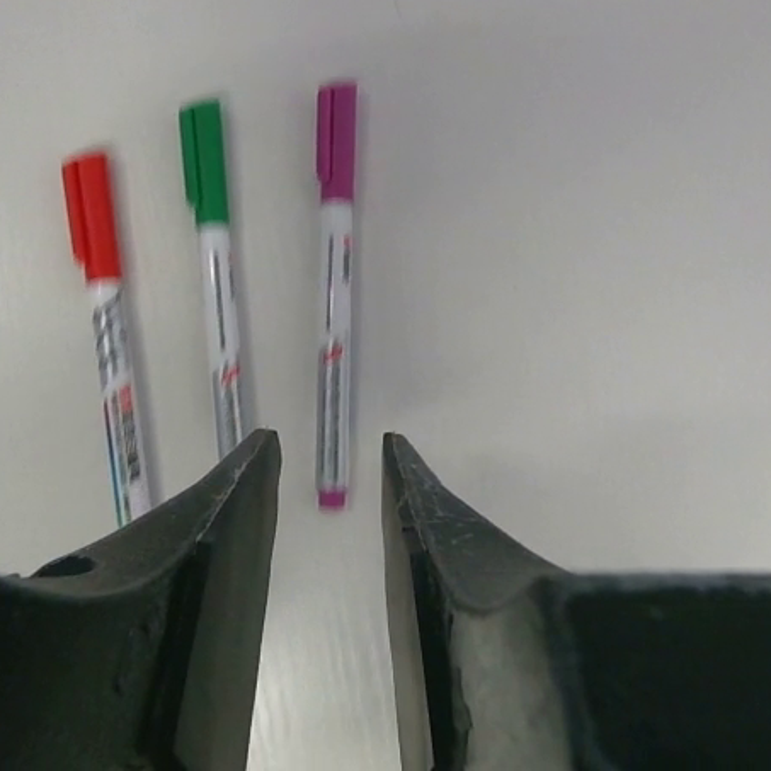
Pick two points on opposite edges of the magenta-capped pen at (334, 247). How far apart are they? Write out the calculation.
Actual size ≈ 13.8 cm
Opposite edges: (330, 511), (337, 84)
Size in the image = √((337 - 330)² + (511 - 84)²) = 427 px
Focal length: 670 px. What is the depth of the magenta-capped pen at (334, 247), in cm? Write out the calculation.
Distance = focal length · actual size / size in the image = 670 · 13.8 / 427 = 21.7 cm
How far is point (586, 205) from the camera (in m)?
0.237
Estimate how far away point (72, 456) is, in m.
0.208
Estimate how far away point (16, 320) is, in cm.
20.6
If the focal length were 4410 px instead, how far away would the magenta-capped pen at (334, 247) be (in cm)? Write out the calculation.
Distance = focal length · actual size / size in the image = 4410 · 13.8 / 427 = 142.5 cm
